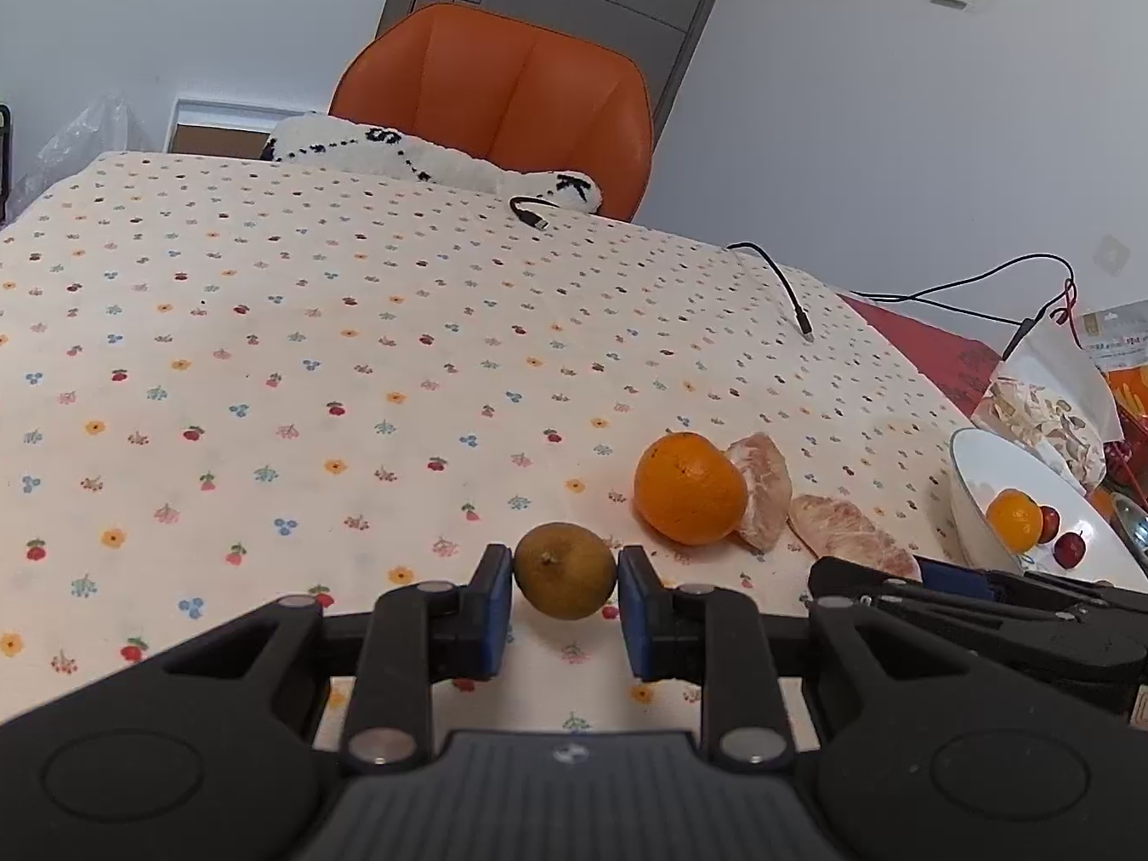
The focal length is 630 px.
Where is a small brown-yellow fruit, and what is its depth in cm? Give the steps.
Pixel: (564, 565)
Edges: (564, 522), (564, 619)
Size in the image = 619 − 522 = 97 px
Physical size ≈ 2.4 cm
Depth = focal length × physical size / size in the image = 630 × 2.4 / 97 = 15.6 cm
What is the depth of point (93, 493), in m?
0.15
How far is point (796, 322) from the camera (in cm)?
51.7
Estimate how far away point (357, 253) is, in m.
0.34
